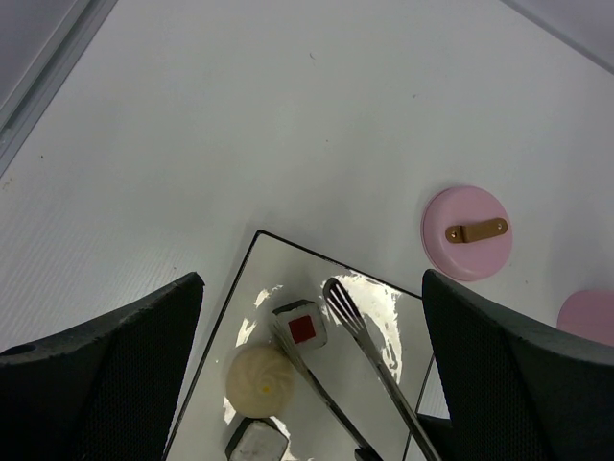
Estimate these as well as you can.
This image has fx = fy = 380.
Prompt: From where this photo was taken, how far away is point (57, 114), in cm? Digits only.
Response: 33.7

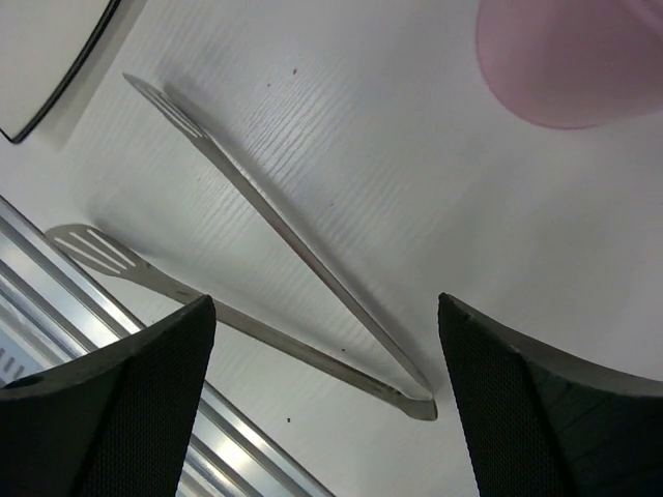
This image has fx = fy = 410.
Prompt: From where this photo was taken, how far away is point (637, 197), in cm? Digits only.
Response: 22.0

